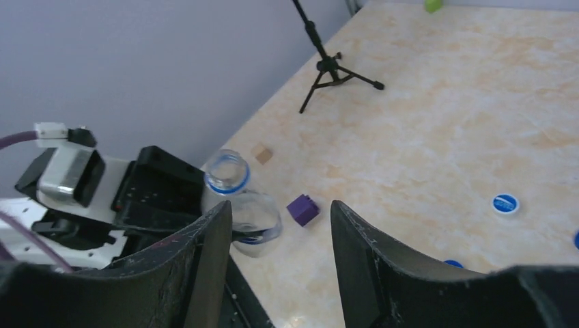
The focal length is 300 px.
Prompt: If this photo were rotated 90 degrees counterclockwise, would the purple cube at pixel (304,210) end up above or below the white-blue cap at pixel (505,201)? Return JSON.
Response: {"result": "below"}

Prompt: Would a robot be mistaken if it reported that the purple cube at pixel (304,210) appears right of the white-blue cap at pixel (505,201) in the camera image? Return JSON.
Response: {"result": "yes"}

